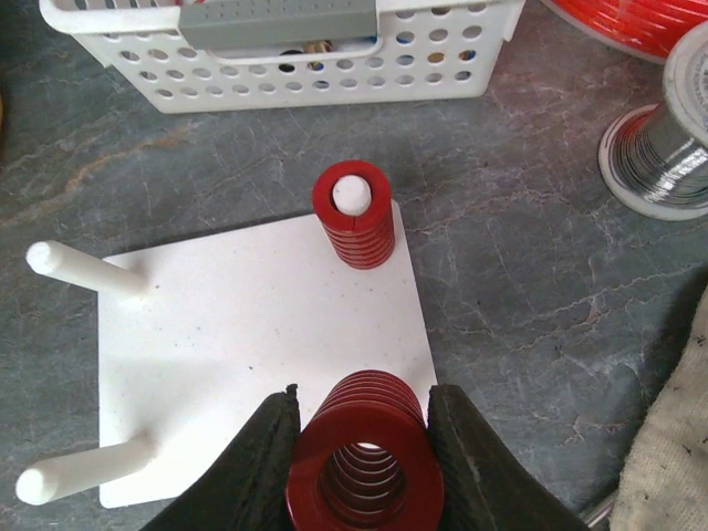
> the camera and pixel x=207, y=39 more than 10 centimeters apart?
Yes.
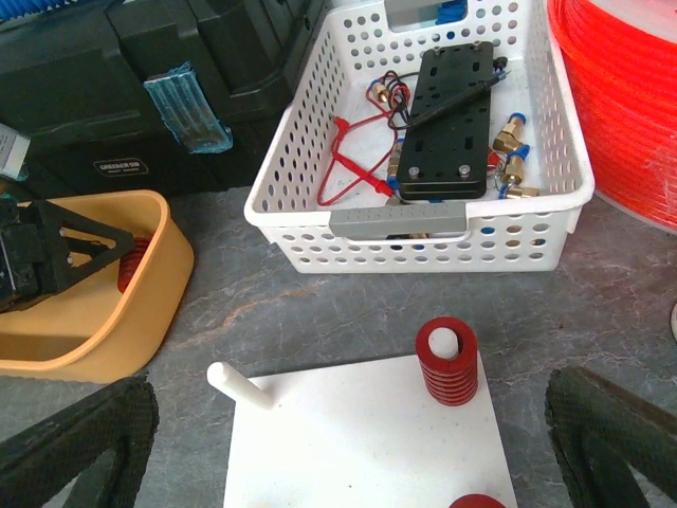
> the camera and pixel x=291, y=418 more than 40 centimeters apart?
No.
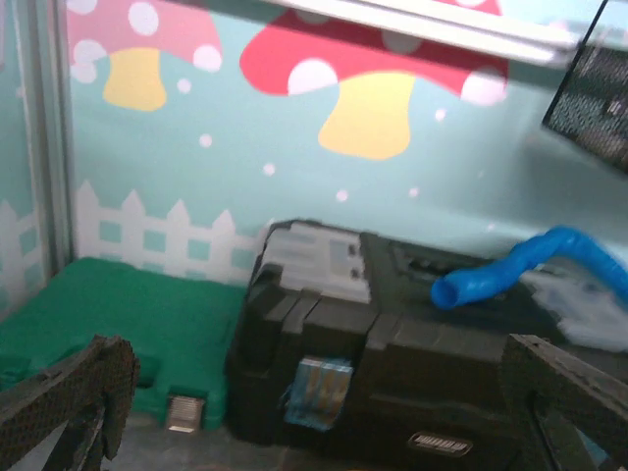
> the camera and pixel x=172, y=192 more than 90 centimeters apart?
No.
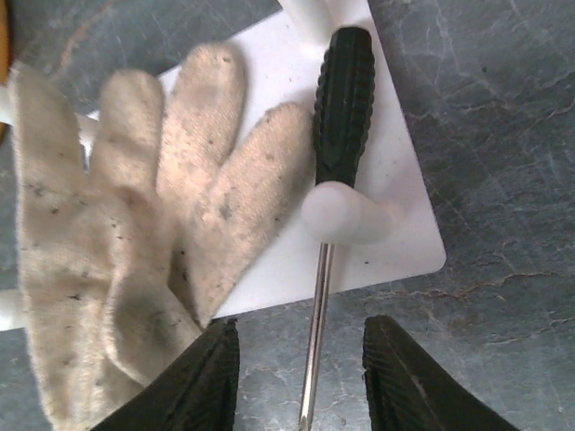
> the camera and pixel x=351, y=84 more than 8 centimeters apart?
Yes.
